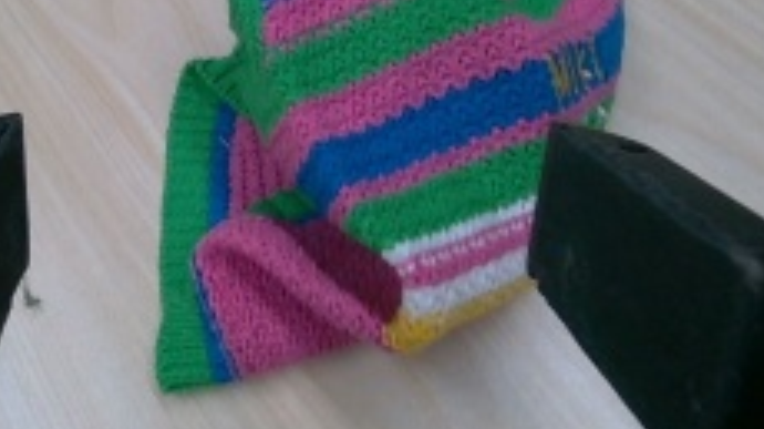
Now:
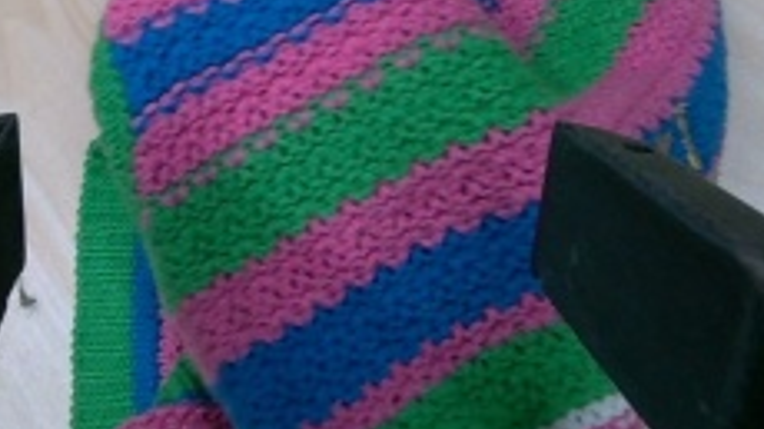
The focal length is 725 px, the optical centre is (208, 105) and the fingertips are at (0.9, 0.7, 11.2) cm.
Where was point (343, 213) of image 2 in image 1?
[393, 61]
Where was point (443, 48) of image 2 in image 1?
out of view
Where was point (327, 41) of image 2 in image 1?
out of view
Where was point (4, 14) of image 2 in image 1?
out of view
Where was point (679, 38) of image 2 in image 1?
[594, 5]
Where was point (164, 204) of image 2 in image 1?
[281, 51]
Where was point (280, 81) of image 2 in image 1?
out of view
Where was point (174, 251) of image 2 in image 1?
[283, 80]
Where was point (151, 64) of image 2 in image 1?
out of view
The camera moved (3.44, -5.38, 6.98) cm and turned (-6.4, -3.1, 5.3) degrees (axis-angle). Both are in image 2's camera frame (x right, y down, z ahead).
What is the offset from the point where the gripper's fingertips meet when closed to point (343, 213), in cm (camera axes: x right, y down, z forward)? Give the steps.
Same point in image 1: (393, 61)
Lens distortion: small
Corrected for the turn = (393, 61) rotated by (6.4, 3.1, -5.3) degrees = (430, -42)
Disparity in y = -42 - 213 = -255 px
Pixels from centre = -42 - 105 = -147 px
Depth = (focal length × move down - pixels from centre × move ahead) / disparity = (725 × (-5.38) - (-147) × 6.98) / (-255) = (-3900.5 - (-1026.06)) / (-255) = -2874.44 / (-255) = 11.3 cm
Right of the camera = (x - centre x) × depth / focal length = (343 - 208) × 11.3 / 725 = 2.1 cm
Down from the camera = (y - centre y) × depth / focal length = (213 - 105) × 11.3 / 725 = 1.7 cm
From the fingertips = (right, down, depth) - fingertips = (2.1, 1.7, 11.3) - (0.9, 0.7, 11.2) = (1.2, 1.0, 0.1) cm
Would the fingertips close on that exact spot? yes
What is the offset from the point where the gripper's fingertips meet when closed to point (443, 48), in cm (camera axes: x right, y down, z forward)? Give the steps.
Same point in image 1: out of view, so can't triangulate
Depth ≈ 11.9 cm
Right of the camera = (x - centre x) × depth / focal length = (443 - 208) × 11.9 / 725 = 3.9 cm
Down from the camera = (y - centre y) × depth / focal length = (48 - 105) × 11.9 / 725 = -0.9 cm
From the fingertips = (right, down, depth) - fingertips = (3.9, -0.9, 11.9) - (0.9, 0.7, 11.2) = (3.0, -1.6, 0.7) cm
Would the fingertips close on that exact spot? maybe
